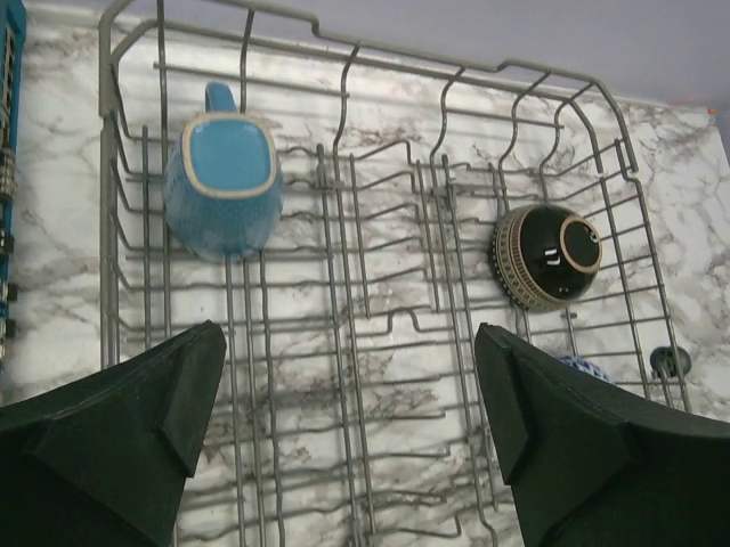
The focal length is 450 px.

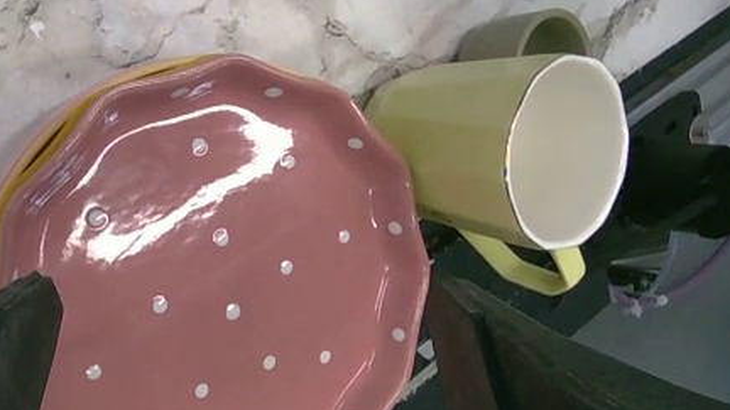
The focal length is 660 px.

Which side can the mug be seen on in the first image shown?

Left.

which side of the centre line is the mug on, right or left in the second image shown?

Right.

